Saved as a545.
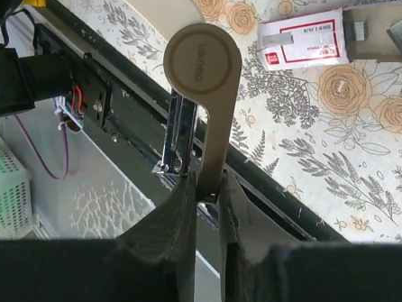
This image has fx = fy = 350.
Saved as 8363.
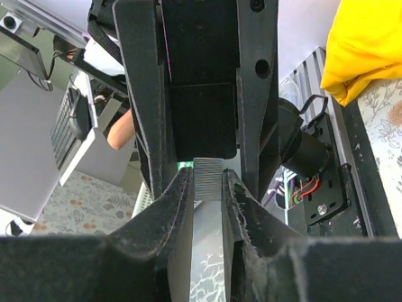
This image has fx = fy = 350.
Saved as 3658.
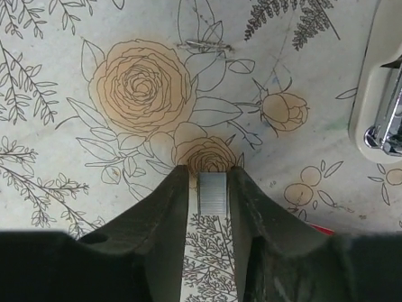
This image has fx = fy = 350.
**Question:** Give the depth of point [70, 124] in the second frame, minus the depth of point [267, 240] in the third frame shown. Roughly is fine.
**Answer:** 72 centimetres

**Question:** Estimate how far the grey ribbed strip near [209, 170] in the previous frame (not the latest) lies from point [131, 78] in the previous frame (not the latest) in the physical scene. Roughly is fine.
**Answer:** 6 centimetres

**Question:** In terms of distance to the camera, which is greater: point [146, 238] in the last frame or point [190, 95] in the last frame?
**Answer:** Point [190, 95] in the last frame

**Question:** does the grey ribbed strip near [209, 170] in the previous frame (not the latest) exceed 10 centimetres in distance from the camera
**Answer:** Yep

